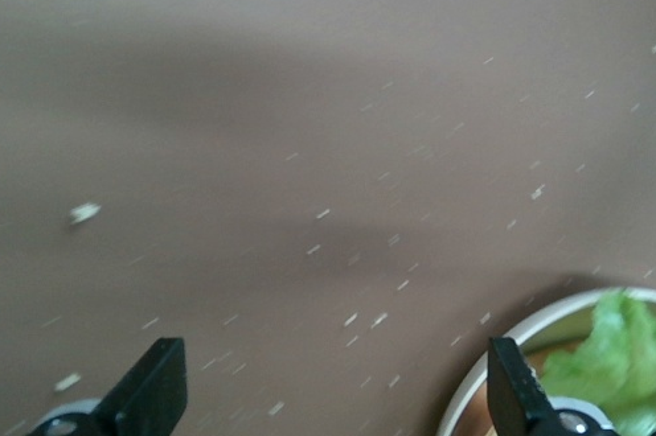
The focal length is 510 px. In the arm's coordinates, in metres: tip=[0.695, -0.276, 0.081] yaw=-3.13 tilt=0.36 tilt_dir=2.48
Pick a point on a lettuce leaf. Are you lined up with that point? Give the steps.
Lettuce leaf: pixel (647, 370)
Where the gripper would land: (296, 234)
Offset right in the image ≈ 0.180 m
Offset up in the image ≈ -0.092 m
Image right, in the arm's axes = (cos(yaw), sin(yaw)) = (cos(-3.13), sin(-3.13)) = (-1.000, -0.012)
Image up, in the arm's axes = (-sin(yaw), cos(yaw)) = (0.012, -1.000)
Move = offset right × image right + offset up × image up = 0.180 × (-1.000, -0.012) + (-0.092) × (0.012, -1.000) = (-0.181, 0.090) m
New position = tip + move = (0.695, -0.276) + (-0.181, 0.090) = (0.514, -0.186) m
Length of the move = √((-0.181)² + 0.090²) = 0.202 m
Lined up (within 0.02 m)? 0.202 ≥ 0.02, so no
